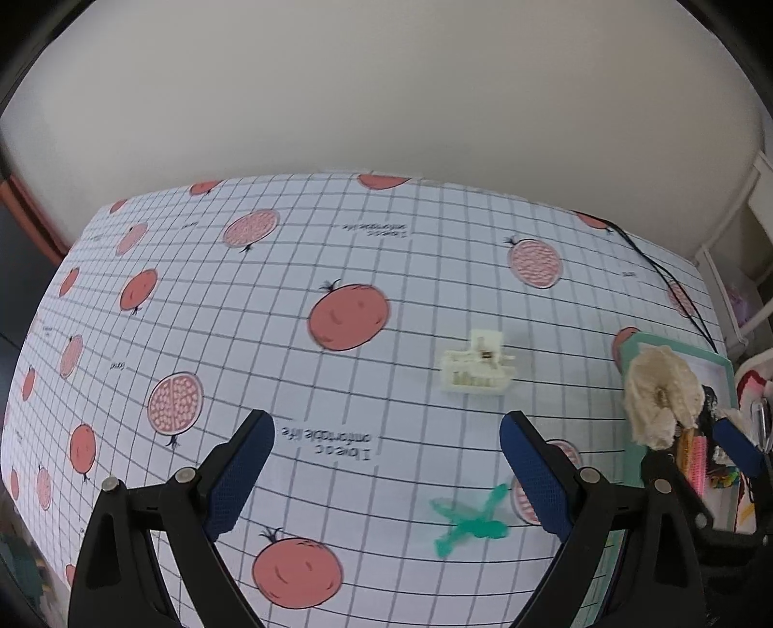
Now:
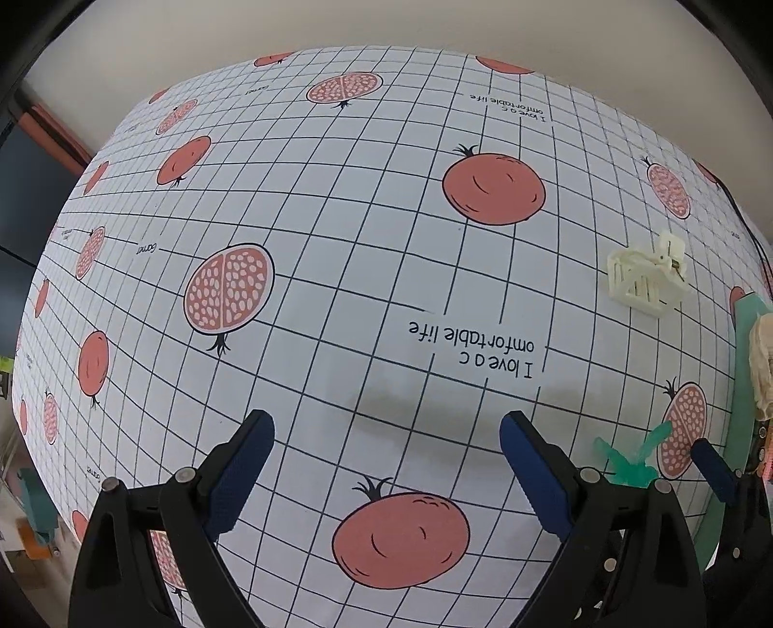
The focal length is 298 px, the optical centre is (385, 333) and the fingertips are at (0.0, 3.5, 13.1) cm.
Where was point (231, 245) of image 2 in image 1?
[175, 372]
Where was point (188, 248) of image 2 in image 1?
[147, 371]
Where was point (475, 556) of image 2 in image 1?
[350, 585]
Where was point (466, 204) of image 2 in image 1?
[324, 335]
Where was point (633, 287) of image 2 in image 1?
[454, 380]
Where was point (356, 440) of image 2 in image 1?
[257, 503]
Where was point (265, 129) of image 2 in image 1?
[194, 271]
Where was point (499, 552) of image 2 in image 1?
[369, 583]
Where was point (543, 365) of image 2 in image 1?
[378, 450]
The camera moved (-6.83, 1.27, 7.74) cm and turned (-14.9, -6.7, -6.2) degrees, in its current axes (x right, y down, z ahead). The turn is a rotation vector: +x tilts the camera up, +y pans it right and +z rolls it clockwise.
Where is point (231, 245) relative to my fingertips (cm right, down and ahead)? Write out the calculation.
In image 1: (175, 372)
Lens distortion: too large to triangulate
Depth by eye: about 17.4 cm
Right of the camera: about -10.3 cm
Down from the camera: about -5.9 cm
Offset = (right, down, depth) - fingertips = (-10.3, -5.9, 17.4) - (0.0, 3.5, 13.1) = (-10.3, -9.4, 4.3) cm
Is that point where the fingertips would close? no
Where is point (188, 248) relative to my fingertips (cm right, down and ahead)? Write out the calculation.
In image 1: (147, 371)
Lens distortion: too large to triangulate
Depth by eye: about 17.9 cm
Right of the camera: about -14.6 cm
Down from the camera: about -6.3 cm
Offset = (right, down, depth) - fingertips = (-14.6, -6.3, 17.9) - (0.0, 3.5, 13.1) = (-14.6, -9.8, 4.8) cm
Is that point where the fingertips would close? no
